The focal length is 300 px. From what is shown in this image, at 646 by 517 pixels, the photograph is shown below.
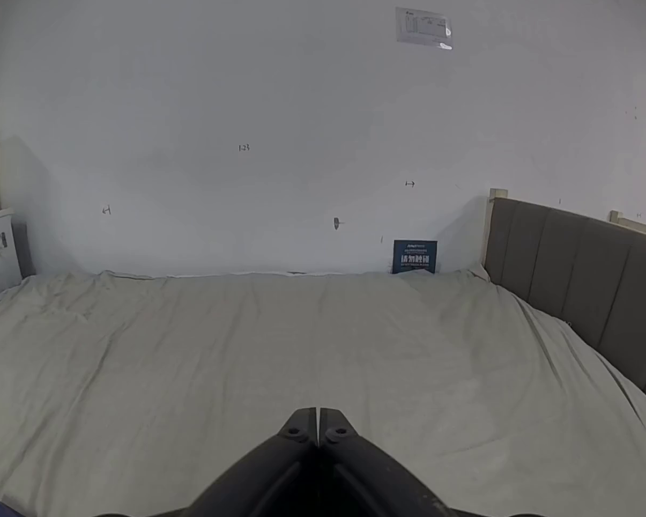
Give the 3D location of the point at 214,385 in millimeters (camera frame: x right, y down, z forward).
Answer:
(-191, 220, 480)

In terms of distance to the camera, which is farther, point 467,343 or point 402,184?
point 402,184

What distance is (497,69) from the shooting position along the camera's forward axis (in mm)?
971

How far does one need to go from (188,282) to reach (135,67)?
36.76 inches

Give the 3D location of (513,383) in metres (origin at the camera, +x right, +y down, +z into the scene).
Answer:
(0.349, 0.223, 0.453)

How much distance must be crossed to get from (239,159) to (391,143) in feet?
1.85

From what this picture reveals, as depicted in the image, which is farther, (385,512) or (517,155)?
(517,155)

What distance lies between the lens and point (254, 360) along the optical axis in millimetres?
561

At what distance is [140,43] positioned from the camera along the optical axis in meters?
0.92

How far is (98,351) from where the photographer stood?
1.765 ft

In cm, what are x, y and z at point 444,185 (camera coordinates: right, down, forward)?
(47.0, -28.7, 110.6)

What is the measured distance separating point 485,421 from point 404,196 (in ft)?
2.89

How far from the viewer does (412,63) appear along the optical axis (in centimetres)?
98.0

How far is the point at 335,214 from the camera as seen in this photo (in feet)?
3.72

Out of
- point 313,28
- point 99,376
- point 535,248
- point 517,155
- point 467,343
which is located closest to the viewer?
point 99,376

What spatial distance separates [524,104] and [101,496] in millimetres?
1674

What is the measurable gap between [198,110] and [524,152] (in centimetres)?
131.9

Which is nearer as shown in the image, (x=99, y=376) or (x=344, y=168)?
(x=99, y=376)

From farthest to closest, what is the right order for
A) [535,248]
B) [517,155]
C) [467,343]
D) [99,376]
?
1. [517,155]
2. [535,248]
3. [467,343]
4. [99,376]

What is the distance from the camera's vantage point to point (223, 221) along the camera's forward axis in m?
1.13

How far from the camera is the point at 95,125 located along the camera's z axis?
1007 mm

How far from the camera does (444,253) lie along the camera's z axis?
1172mm

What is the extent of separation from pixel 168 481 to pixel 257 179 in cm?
99.5
